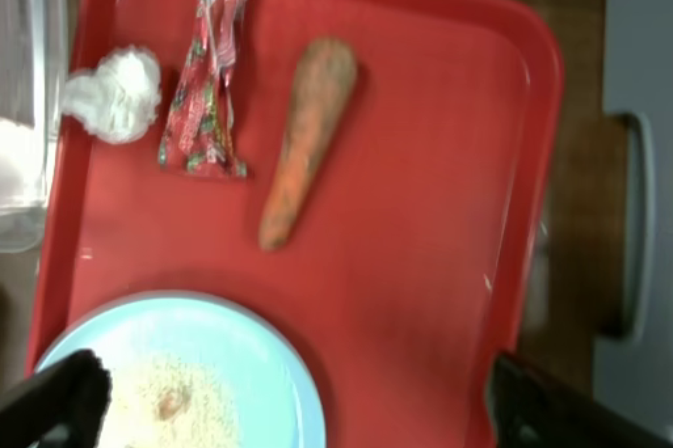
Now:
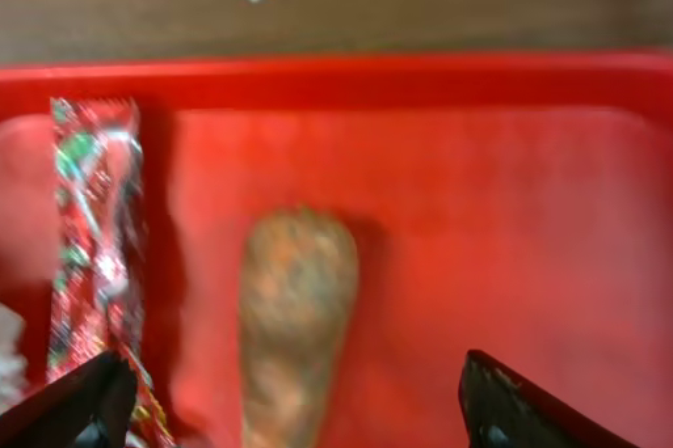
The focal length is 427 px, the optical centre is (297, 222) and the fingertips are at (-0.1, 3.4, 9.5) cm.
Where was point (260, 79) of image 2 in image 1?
out of view
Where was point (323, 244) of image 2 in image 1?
[345, 53]
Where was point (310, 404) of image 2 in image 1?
[321, 139]
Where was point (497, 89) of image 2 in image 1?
[438, 5]
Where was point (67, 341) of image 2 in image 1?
[185, 96]
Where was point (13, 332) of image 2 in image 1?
[158, 80]
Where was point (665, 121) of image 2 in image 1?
[516, 40]
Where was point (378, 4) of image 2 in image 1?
out of view
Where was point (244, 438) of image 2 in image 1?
[283, 156]
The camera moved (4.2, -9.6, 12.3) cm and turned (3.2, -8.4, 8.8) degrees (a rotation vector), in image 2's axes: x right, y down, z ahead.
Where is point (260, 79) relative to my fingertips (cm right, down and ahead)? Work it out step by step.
In image 1: out of view, so can't triangulate
Estimated depth ≈ 14.5 cm
Right of the camera = (x − centre x) × depth / focal length = (260 − 297) × 14.5 / 427 = -1.3 cm
Down from the camera = (y − centre y) × depth / focal length = (79 − 222) × 14.5 / 427 = -4.9 cm
Offset = (right, down, depth) − fingertips = (-1.3, -4.9, 14.5) − (-0.1, 3.4, 9.5) = (-1.2, -8.3, 5.0) cm
Between the fingers? no
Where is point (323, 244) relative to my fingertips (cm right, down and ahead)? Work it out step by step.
In image 1: (345, 53)
Lens distortion: small
With the camera's turn undone = (345, 53) rotated by (-3.2, 8.4, -8.8) degrees = (383, 66)
Shift in y = 66 − 244 = -178 px
Pixels from centre = 66 − 222 = -156 px
Depth = (focal length × move down − pixels from centre × move ahead) / shift = (427 × (-9.6) − (-156) × 12.3) / (-178) = (-4099.2 − (-1918.8)) / (-178) = -2180.4 / (-178) = 12.2 cm
Right of the camera = (x − centre x) × depth / focal length = (323 − 297) × 12.2 / 427 = 0.7 cm
Down from the camera = (y − centre y) × depth / focal length = (244 − 222) × 12.2 / 427 = 0.6 cm
Offset = (right, down, depth) − fingertips = (0.7, 0.6, 12.2) − (-0.1, 3.4, 9.5) = (0.8, -2.8, 2.7) cm
Between the fingers? no
